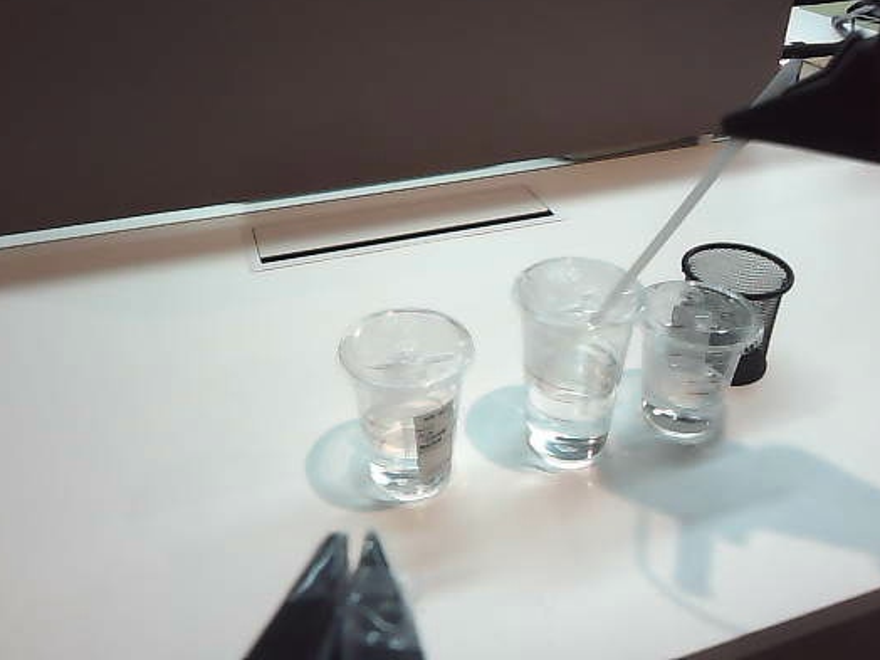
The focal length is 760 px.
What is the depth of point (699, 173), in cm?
109.0
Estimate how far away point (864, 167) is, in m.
1.10
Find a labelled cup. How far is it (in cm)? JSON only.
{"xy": [407, 358], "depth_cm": 52.8}
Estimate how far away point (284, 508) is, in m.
0.57
